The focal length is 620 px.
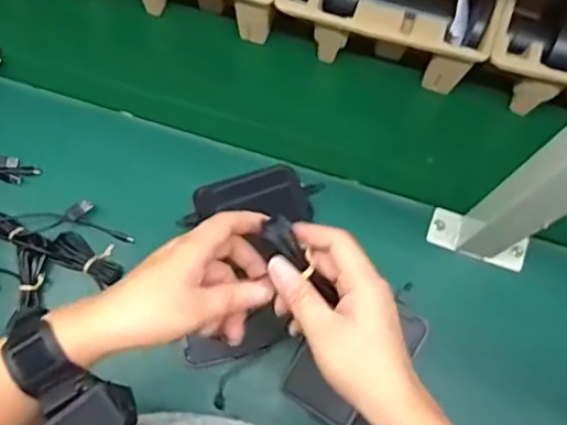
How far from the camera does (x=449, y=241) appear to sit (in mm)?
692

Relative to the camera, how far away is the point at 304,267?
1.339 feet

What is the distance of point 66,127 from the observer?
0.792 metres

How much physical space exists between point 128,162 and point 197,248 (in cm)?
46.7

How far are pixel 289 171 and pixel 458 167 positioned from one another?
24.8 cm

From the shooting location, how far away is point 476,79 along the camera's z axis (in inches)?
30.88

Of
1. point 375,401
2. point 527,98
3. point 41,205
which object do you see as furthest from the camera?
point 41,205

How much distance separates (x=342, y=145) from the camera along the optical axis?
865 millimetres

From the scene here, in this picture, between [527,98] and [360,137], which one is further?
[360,137]

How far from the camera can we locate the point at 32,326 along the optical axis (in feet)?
1.186

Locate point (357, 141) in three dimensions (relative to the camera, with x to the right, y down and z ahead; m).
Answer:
(0.096, -0.096, 0.858)

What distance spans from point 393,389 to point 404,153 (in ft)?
1.714

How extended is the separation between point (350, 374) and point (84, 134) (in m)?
0.562

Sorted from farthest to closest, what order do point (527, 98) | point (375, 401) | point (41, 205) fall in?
point (41, 205), point (527, 98), point (375, 401)

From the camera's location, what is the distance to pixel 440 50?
667 mm

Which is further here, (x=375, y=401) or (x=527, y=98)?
(x=527, y=98)

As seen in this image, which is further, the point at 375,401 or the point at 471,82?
the point at 471,82

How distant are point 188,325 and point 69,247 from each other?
34.6cm

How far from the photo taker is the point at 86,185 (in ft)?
2.663

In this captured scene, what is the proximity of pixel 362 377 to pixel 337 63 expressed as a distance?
0.528 metres

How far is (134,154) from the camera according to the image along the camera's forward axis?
83.1cm

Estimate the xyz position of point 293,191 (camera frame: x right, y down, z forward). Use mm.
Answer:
(9, -24, 704)

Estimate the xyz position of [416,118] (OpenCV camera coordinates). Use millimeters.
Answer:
(167, -121, 825)
